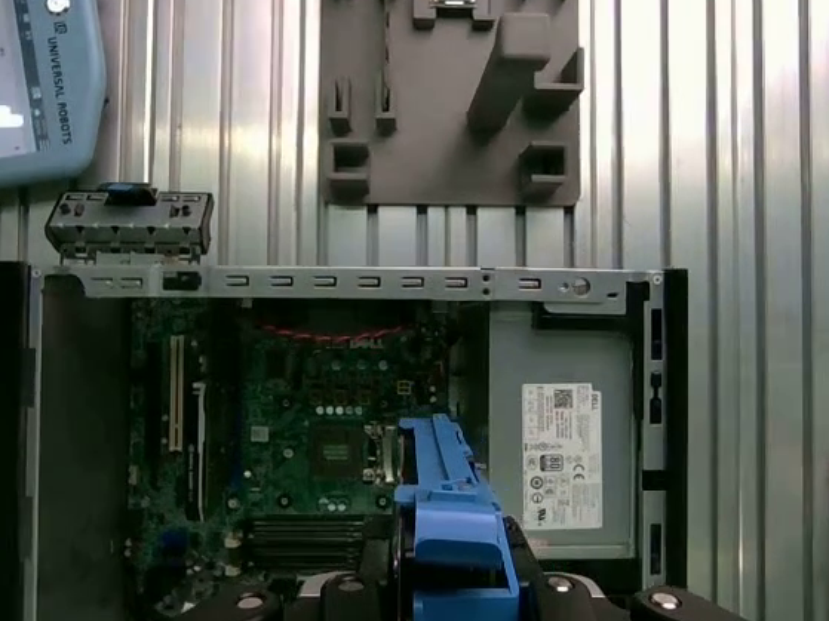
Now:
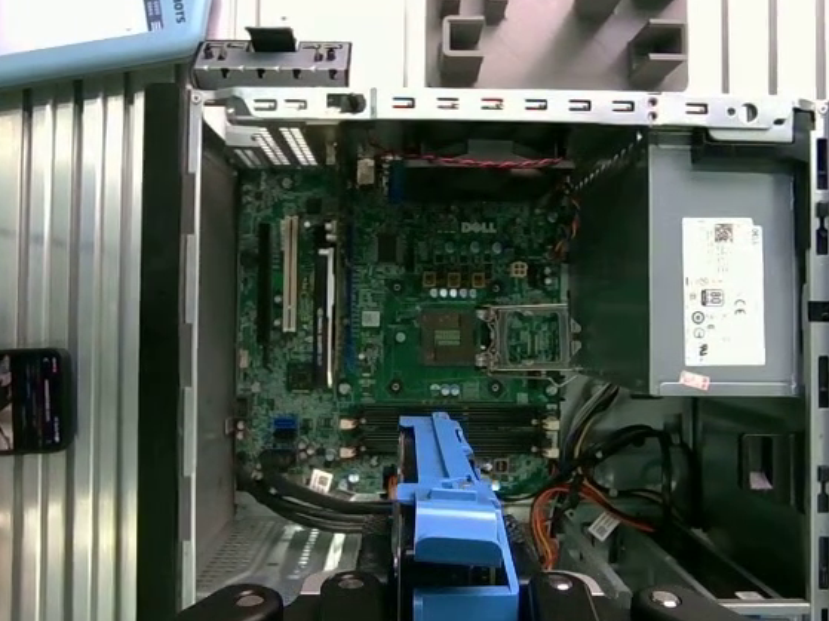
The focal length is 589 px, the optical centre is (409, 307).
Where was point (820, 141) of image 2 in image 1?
[655, 311]
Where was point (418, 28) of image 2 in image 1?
[312, 139]
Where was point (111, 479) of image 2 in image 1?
hidden
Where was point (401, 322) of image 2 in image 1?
[289, 437]
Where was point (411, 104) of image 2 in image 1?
[245, 282]
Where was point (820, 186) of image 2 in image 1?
[655, 355]
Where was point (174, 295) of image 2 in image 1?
[12, 471]
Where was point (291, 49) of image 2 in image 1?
[150, 202]
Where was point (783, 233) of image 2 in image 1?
[622, 398]
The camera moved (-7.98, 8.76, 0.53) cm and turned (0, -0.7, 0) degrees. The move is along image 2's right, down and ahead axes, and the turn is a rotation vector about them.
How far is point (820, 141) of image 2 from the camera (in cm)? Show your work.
In image 1: (655, 311)
Lens distortion: small
With the camera's turn undone = (655, 311) rotated by (0, 0.7, 0) degrees = (663, 311)
Shift in y = 311 − 141 = 170 px
Pixels from centre = 311 − 307 = 4 px
Depth = (focal length × move down − pixels from centre × move ahead) ÷ shift = (589 × 8.76 − 4 × 0.53) ÷ 170 = (5159.64 − 2.12) ÷ 170 = 5157.52 ÷ 170 = 30.3 cm
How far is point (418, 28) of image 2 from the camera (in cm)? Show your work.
In image 1: (312, 139)
Lens distortion: small
With the camera's turn undone = (312, 139) rotated by (0, 0.7, 0) degrees = (319, 139)
Shift in y = 139 − 28 = 111 px
Pixels from centre = 139 − 307 = -168 px
Depth = (focal length × move down − pixels from centre × move ahead) ÷ shift = (589 × 8.76 − (-168) × 0.53) ÷ 111 = (5159.64 − (-89.04)) ÷ 111 = 5248.68 ÷ 111 = 47.3 cm
